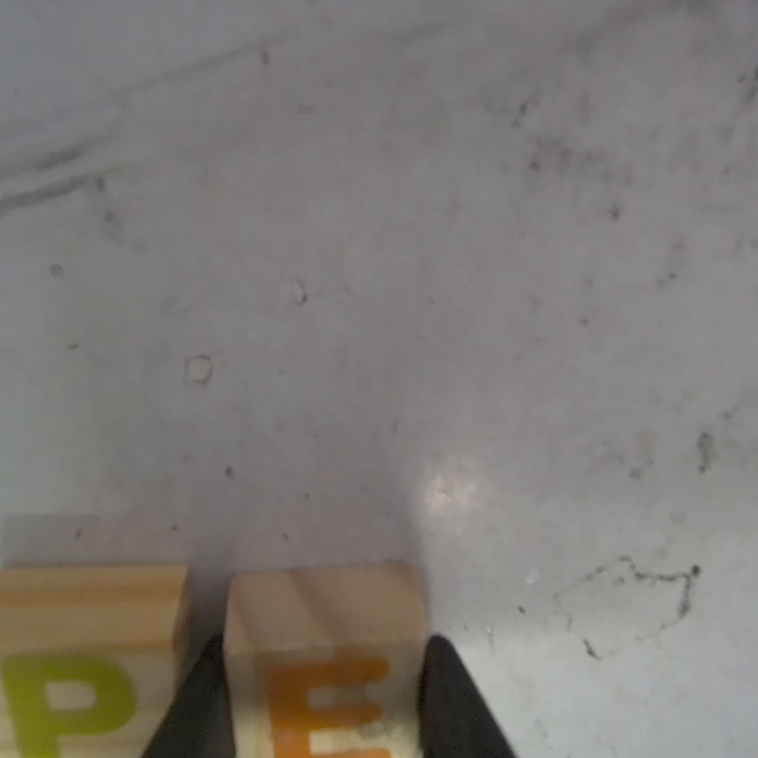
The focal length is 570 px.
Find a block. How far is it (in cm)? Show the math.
Location: (322, 631)
Edge pixels: (229, 686), (419, 670)
Size in pixels = sqrt((419 - 229)^2 + (686 - 670)^2) = 191 px
True size: about 2.8 cm
Distance = focal length * true size / size in pixels = 570 * 2.8 / 191 = 8.4 cm
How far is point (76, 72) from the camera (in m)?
0.066
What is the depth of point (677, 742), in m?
0.116
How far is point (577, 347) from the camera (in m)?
0.083
